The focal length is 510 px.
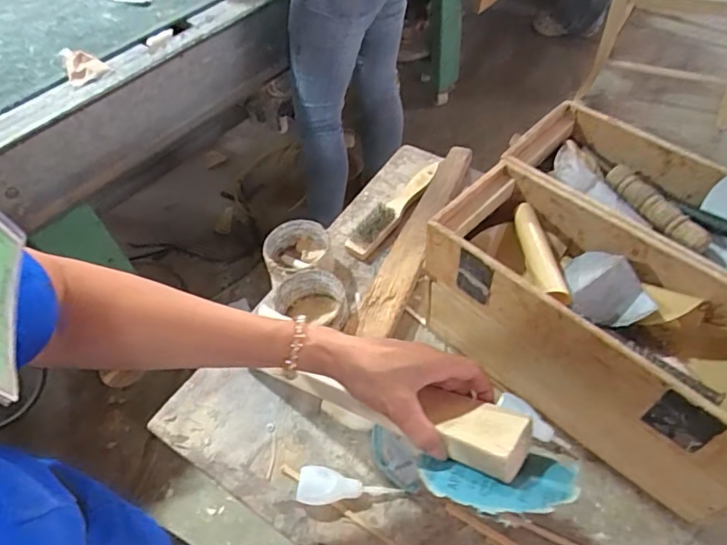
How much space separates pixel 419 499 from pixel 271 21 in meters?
0.989

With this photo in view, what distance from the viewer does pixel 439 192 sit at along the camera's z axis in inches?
27.33

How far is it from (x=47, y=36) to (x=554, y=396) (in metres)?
1.142

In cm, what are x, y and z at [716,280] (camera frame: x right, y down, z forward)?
(28.6, 0.7, 41.0)

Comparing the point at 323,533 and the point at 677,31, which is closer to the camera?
the point at 323,533

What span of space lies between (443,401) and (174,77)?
87.0 centimetres

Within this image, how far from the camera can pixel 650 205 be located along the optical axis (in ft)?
1.629

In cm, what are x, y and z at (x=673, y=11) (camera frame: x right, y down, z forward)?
(122.1, -102.8, 196.7)

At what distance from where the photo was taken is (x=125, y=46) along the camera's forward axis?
98.2 centimetres

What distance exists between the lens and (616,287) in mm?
431

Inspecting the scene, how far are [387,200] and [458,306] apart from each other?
0.846 feet

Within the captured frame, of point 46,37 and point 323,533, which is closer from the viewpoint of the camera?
point 323,533

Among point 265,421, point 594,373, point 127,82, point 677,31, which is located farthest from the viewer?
point 677,31

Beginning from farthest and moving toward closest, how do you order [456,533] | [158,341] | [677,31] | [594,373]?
1. [677,31]
2. [456,533]
3. [594,373]
4. [158,341]

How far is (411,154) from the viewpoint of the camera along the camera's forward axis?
77.2 cm

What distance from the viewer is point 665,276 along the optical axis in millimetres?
440

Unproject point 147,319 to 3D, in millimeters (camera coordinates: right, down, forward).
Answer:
(-152, 33, 366)

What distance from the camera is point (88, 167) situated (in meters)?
1.023

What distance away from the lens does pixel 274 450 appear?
1.737 feet

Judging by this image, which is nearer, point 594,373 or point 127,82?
point 594,373

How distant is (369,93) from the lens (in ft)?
4.376

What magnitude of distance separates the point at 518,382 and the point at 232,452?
0.980 feet

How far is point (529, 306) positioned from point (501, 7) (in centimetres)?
227.0
